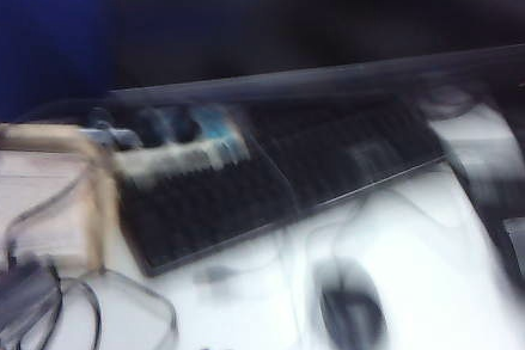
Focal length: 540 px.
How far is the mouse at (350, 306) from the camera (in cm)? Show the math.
Physical size ≈ 6.3 cm
Opposite edges: (322, 316), (378, 298)
Apparent size = √((378 - 322)² + (316 - 298)²) = 59 px
Depth = focal length × physical size / apparent size = 540 × 6.3 / 59 = 57.7 cm
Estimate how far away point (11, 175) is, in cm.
50.3
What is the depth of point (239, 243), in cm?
60.1
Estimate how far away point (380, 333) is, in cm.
53.5
